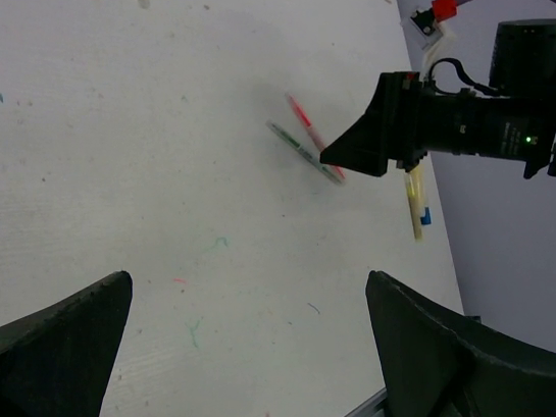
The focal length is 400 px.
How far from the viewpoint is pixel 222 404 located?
361 mm

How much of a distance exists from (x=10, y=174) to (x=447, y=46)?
0.380 m

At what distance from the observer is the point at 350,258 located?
0.545 m

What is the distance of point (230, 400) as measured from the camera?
36.7cm

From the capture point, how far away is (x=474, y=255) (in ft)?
2.638

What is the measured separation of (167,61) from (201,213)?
153 millimetres

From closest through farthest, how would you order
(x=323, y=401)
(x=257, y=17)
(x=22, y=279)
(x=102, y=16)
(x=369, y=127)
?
1. (x=22, y=279)
2. (x=102, y=16)
3. (x=369, y=127)
4. (x=323, y=401)
5. (x=257, y=17)

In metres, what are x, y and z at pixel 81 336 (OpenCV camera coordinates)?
(-0.052, 0.034, 0.104)

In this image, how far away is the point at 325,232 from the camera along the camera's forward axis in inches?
20.32

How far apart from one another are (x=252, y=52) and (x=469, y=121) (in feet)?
0.859

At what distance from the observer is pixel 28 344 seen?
8.1 cm

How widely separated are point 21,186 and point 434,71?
36.7 cm

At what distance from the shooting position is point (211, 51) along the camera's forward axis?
1.421ft

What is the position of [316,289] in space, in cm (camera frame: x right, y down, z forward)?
(4.7, 9.8, 48.3)

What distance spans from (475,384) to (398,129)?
1.145 ft

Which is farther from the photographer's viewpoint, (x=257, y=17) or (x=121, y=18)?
(x=257, y=17)

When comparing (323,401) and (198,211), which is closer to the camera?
(198,211)

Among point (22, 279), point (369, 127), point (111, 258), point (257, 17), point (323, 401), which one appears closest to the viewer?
point (22, 279)

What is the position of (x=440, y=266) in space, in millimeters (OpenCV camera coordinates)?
(304, 109, 744)

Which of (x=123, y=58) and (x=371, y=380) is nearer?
(x=123, y=58)

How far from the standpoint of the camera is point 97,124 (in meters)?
0.326

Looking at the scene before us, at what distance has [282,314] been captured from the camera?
0.435m

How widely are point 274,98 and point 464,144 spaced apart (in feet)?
0.755
